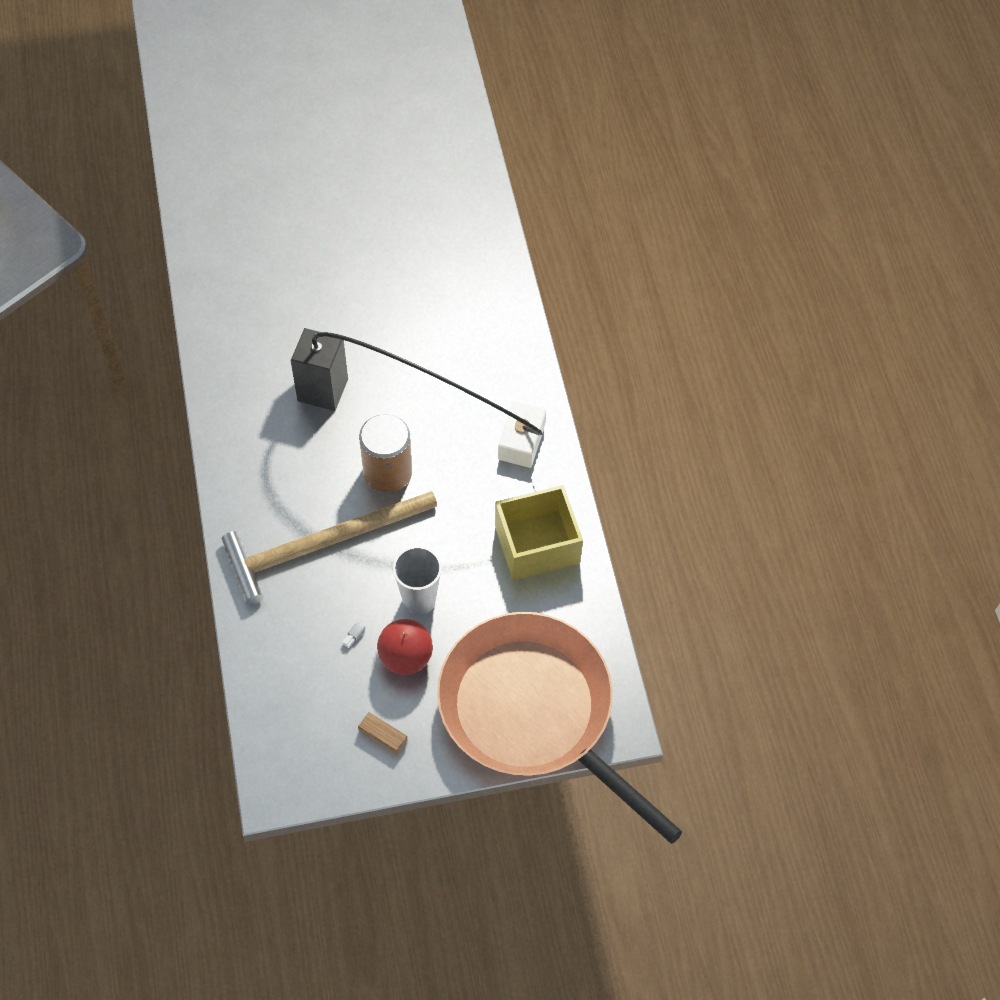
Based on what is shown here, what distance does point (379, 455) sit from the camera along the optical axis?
2338 millimetres

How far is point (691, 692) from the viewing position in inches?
122.24

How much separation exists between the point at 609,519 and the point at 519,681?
1040 mm

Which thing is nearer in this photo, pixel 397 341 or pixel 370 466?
pixel 370 466

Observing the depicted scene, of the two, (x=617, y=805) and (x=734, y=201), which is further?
(x=734, y=201)

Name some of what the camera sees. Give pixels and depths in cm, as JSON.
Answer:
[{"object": "pan", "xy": [534, 702], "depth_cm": 226.9}, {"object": "cup", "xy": [417, 575], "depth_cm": 232.9}]

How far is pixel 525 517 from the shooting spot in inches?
94.61

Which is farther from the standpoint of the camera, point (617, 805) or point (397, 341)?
point (617, 805)

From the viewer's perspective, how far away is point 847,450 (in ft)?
11.059

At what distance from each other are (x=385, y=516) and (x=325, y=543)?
0.313 feet

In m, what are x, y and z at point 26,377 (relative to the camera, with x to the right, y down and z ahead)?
(-0.991, -0.256, 3.426)

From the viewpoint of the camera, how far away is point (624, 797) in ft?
7.059

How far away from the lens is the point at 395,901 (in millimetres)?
2903

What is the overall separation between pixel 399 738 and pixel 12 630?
122.1 cm

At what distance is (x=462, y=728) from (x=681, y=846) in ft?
2.837

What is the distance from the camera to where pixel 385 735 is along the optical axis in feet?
7.306

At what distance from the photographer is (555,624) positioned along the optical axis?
7.513 feet

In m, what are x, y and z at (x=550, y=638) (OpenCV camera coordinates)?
(0.071, 0.195, 2.304)
